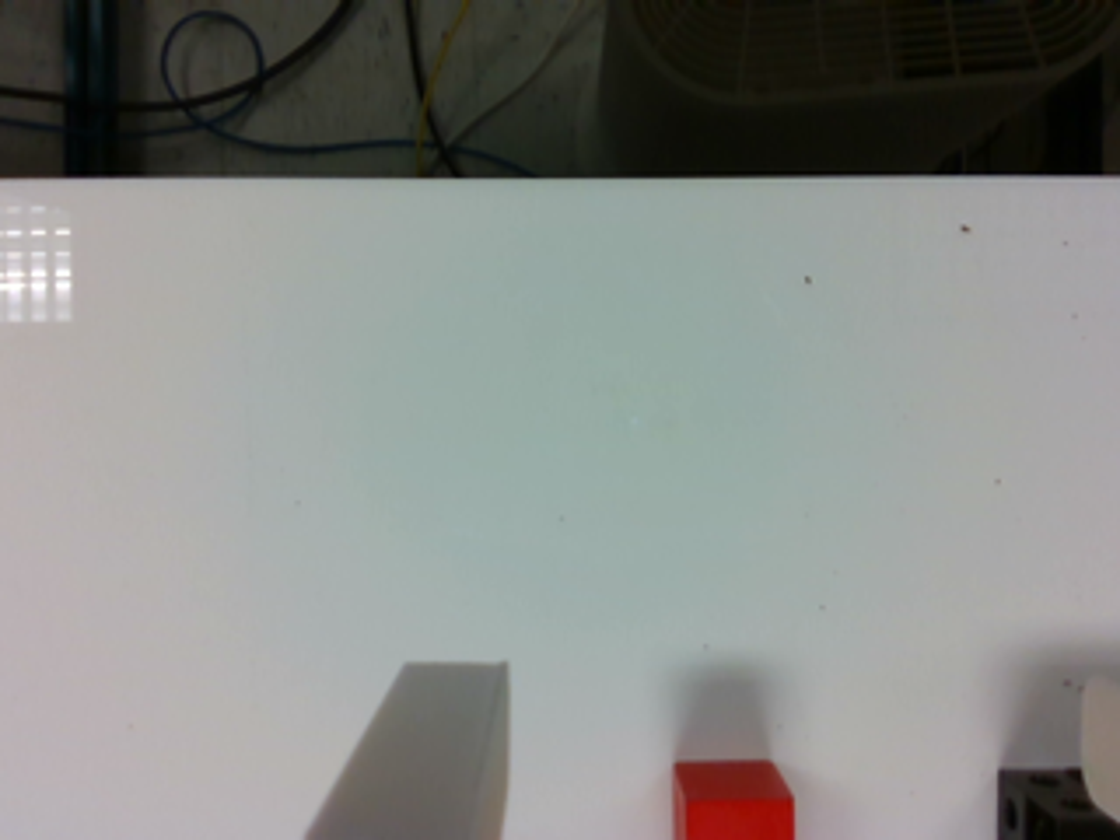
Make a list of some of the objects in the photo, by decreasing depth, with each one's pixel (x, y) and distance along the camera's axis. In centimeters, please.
- black cable: [309, 43], 122.1 cm
- red cube: [712, 799], 28.1 cm

